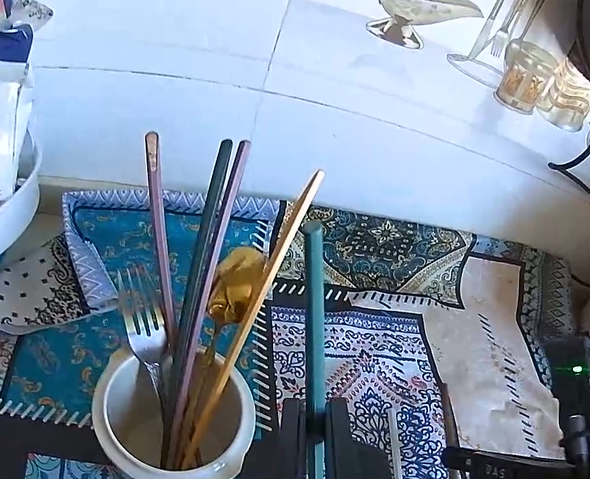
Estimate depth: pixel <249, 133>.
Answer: Approx. 0.408 m.
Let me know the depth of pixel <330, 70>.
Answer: Approx. 0.369 m.
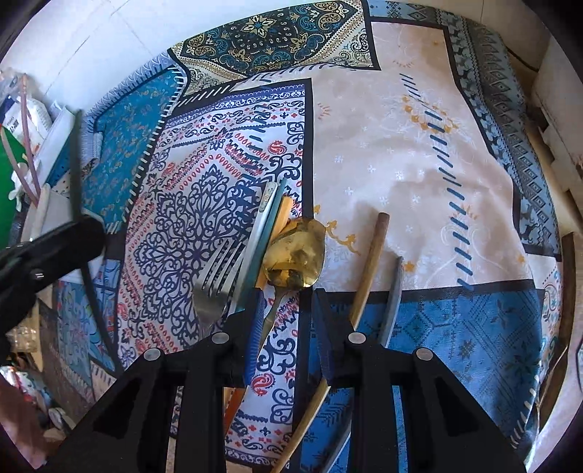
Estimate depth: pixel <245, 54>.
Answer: Approx. 0.206 m.
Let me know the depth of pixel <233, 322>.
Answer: Approx. 0.089 m.
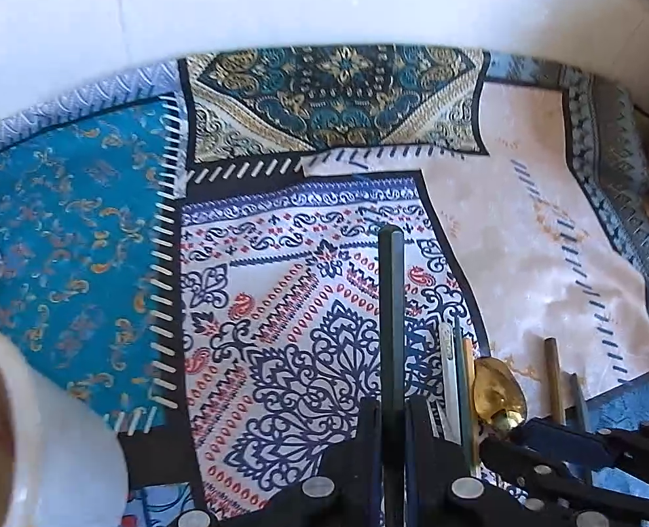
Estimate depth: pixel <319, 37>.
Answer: Approx. 0.277 m.
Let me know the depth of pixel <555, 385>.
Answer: Approx. 0.206 m.
